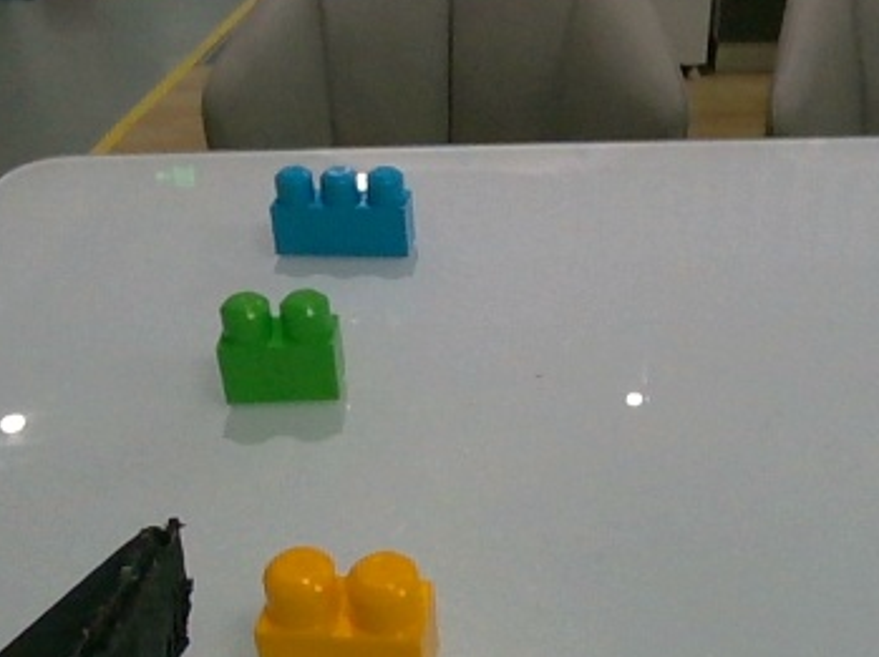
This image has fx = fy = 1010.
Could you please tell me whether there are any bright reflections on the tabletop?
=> Yes, a few small bright spots of light are reflected on the glossy tabletop.
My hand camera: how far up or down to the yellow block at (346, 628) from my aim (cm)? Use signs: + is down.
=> 22.0
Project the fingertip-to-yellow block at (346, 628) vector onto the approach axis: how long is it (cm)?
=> 18.2
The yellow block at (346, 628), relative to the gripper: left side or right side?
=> left
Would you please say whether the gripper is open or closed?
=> Unclear; only one dark finger-like part shows.
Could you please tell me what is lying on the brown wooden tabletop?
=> The tabletop is actually white or pale grey rather than brown wood, and it has toy building blocks on it.
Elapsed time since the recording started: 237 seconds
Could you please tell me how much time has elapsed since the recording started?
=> 237 seconds
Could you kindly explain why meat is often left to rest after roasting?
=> Resting helps the meat hold on to its juices, so less liquid runs out when it is carved.
